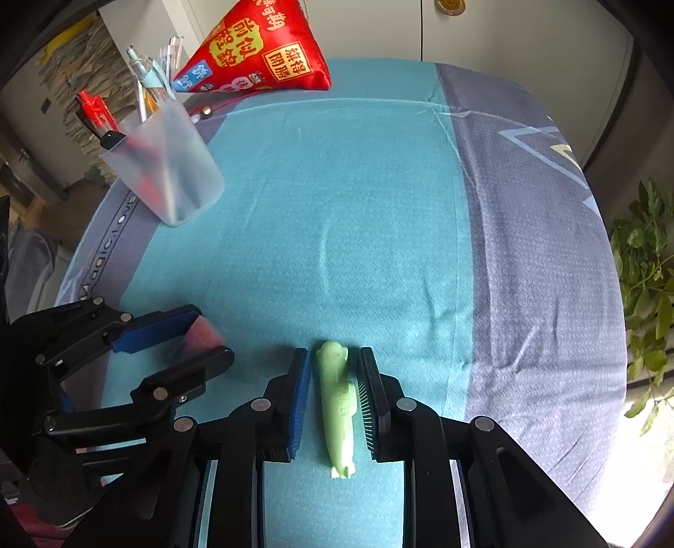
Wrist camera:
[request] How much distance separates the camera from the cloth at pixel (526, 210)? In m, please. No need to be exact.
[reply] 0.14 m
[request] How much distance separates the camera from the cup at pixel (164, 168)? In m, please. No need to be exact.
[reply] 0.13 m
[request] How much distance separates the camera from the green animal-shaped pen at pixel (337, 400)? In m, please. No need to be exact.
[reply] 0.11 m
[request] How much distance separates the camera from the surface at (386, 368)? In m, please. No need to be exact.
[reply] 0.12 m
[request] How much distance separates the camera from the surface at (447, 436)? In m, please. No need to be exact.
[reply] 0.07 m
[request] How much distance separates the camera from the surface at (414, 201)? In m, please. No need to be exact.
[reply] 0.16 m
